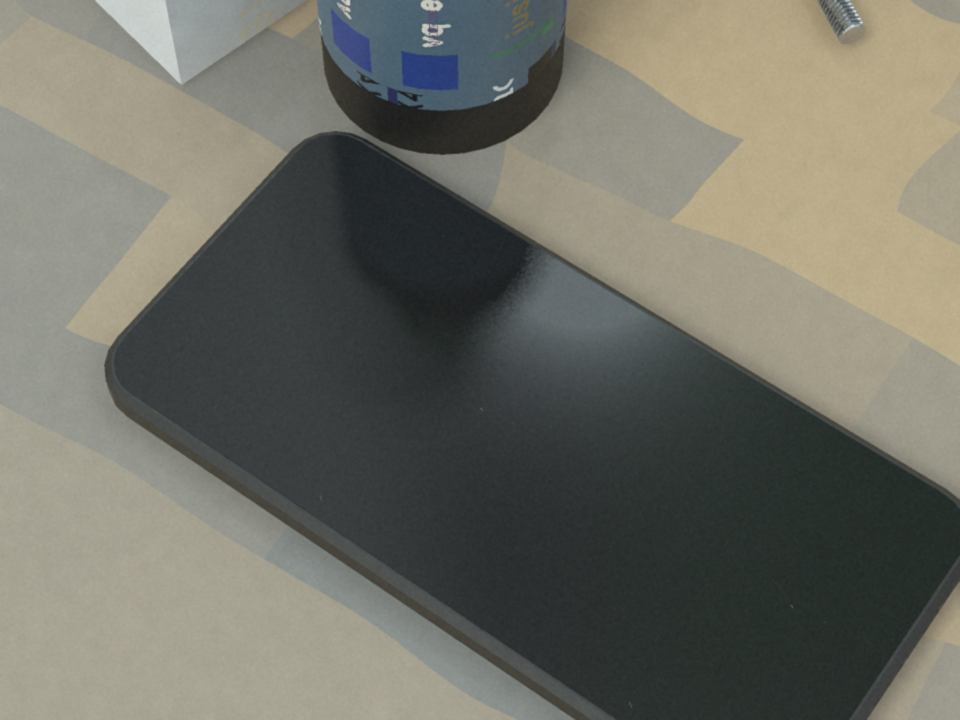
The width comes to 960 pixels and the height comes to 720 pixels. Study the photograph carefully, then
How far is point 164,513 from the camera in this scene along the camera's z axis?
0.397 metres

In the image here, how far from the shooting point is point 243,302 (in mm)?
409

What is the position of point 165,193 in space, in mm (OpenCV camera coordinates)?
(-62, -33, 431)

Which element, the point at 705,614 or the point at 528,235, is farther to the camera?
the point at 528,235

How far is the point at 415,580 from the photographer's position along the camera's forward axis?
0.381 m

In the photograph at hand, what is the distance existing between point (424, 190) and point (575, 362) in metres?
0.048

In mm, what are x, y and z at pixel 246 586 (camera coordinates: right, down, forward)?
(-42, 40, 390)

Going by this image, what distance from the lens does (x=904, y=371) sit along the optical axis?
0.412 meters

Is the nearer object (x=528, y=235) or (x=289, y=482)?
(x=289, y=482)

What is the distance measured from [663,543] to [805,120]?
0.339 feet

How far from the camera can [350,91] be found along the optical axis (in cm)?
43.1

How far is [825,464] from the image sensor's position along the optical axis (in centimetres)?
39.3

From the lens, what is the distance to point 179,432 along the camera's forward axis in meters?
0.396

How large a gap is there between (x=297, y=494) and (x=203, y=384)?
0.095 ft

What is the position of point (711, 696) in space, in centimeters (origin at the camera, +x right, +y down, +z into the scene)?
(3.9, 5.7, 37.1)

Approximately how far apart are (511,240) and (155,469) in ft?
0.262

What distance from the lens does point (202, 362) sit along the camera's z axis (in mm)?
403

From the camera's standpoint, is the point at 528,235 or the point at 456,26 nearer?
the point at 456,26

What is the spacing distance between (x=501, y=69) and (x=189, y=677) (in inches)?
5.06

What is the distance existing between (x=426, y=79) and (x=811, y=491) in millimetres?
106

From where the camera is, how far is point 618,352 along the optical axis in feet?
1.326
